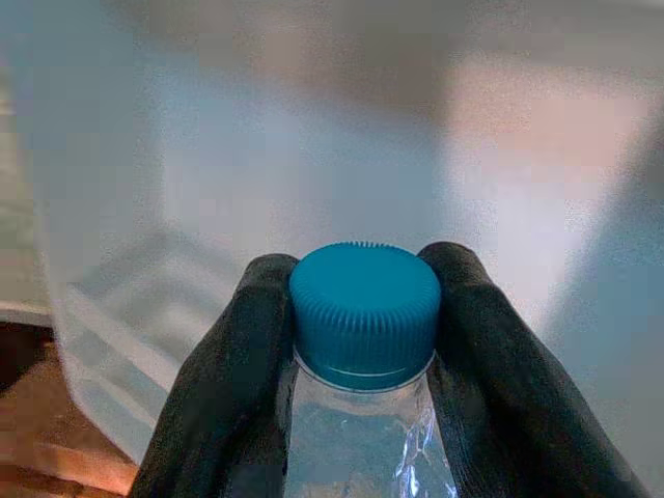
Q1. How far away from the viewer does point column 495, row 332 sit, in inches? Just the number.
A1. 2.6

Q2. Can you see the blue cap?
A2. Yes

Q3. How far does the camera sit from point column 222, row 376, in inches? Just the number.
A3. 2.4

